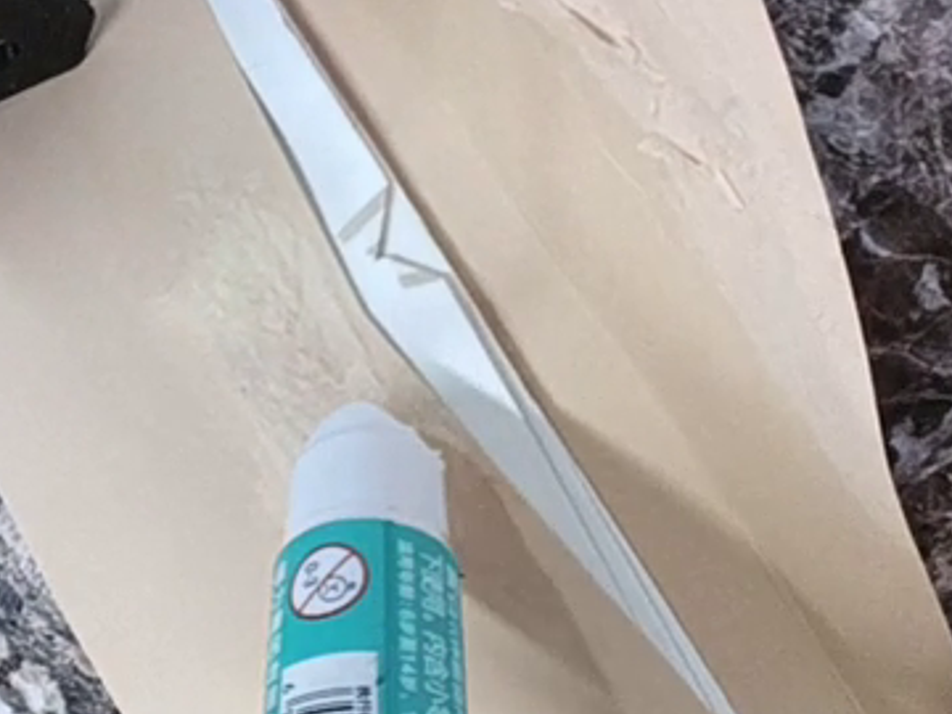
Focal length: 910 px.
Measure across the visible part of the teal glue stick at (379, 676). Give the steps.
True size ≈ 2.1 cm
Edge pixels: (268, 676), (464, 676)
Size in pixels = 464 - 268 = 196 px
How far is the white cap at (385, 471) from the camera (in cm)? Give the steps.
True size ≈ 1.9 cm
Edge pixels: (295, 470), (443, 472)
Size in pixels = √((443 - 295)² + (472 - 470)²) = 148 px
Depth = focal length × true size / size in pixels = 910 × 1.9 / 148 = 11.7 cm
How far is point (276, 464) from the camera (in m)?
0.14
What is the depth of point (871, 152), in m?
0.12
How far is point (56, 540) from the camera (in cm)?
16.0
